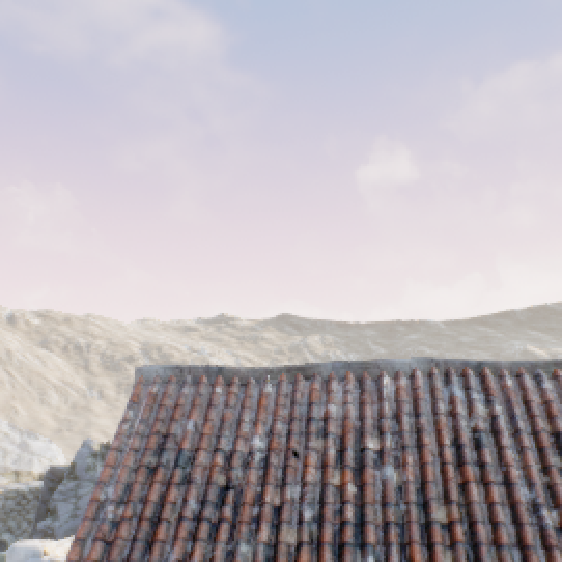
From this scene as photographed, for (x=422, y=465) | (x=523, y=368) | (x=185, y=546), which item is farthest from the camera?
(x=523, y=368)

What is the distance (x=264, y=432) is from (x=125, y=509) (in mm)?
1586

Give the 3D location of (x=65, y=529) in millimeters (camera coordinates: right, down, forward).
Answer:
(-6571, 7684, 19872)

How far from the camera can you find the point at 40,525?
20636 mm

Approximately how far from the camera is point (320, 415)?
7.02m

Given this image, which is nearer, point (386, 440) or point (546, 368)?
point (386, 440)

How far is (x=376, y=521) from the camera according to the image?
5.84 meters

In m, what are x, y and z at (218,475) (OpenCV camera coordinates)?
(-0.61, 1.95, 6.44)

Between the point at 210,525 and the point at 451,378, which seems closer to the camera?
the point at 210,525

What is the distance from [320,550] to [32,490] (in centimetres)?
2239

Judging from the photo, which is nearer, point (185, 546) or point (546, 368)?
point (185, 546)

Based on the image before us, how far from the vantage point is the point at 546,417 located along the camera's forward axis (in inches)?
263

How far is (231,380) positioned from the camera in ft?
25.0

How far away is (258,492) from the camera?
20.5 feet

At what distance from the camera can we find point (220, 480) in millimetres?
6428

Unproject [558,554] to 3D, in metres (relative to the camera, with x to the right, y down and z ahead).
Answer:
(2.26, 2.26, 5.35)

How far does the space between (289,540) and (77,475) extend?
1855 cm

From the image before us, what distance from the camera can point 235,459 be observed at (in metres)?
6.57

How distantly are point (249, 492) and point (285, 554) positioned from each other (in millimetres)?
762

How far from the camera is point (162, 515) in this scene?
6059 millimetres

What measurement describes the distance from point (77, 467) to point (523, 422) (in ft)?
63.7

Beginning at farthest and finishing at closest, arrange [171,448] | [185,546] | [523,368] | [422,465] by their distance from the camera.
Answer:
[523,368] → [171,448] → [422,465] → [185,546]

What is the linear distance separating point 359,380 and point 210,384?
172 centimetres
